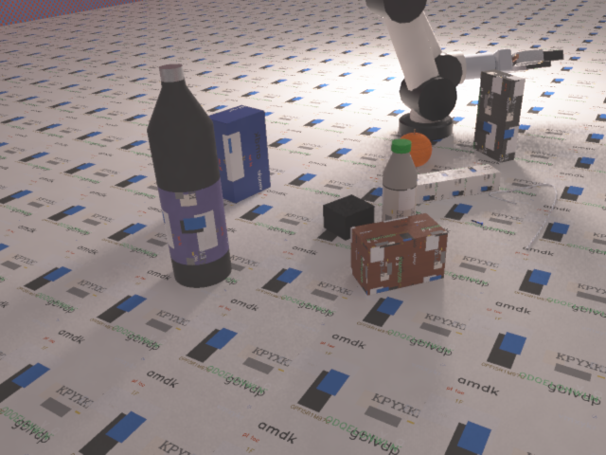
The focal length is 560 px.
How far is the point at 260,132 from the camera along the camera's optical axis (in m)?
1.06

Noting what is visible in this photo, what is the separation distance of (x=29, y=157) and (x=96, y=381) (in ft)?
2.82

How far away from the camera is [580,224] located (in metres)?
0.93

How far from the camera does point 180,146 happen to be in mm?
716

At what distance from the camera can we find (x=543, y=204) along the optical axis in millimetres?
1002

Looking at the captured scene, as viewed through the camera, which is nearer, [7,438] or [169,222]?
[7,438]

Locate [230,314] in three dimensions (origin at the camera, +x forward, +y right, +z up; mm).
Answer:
(763, -99, -118)

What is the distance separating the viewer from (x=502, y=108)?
113.3cm

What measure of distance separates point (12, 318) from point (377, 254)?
1.683 feet

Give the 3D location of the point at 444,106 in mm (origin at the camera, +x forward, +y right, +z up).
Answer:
(1285, 327, 279)

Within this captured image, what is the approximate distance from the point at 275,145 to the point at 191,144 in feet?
2.04

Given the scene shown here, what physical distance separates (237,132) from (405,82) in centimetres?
51.0

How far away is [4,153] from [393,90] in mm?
1087

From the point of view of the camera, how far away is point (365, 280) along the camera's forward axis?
2.564 feet

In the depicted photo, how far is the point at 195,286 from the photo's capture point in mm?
821

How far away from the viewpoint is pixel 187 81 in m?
1.92

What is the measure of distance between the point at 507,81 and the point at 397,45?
263 millimetres

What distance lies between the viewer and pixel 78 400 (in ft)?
2.09

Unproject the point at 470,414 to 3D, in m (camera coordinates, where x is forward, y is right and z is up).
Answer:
(0.590, 0.177, -0.198)
